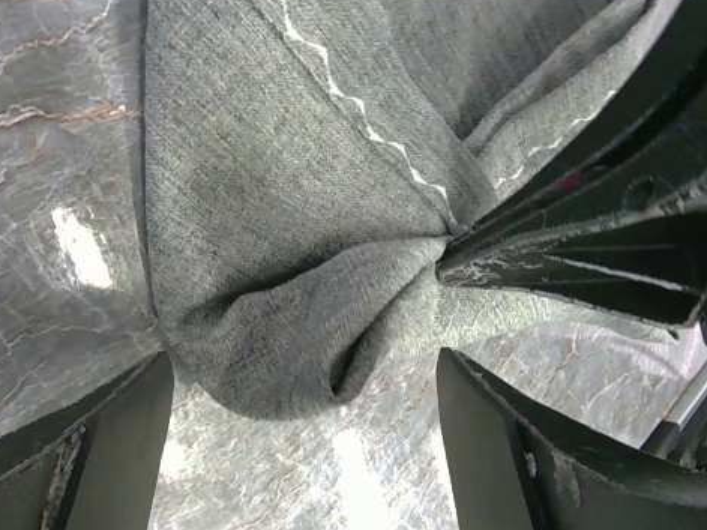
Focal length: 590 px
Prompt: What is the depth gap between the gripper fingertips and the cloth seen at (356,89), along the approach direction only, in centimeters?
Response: That'd be 8.8 cm.

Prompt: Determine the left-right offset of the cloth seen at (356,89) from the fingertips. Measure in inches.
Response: Approximately 0.6 in right.

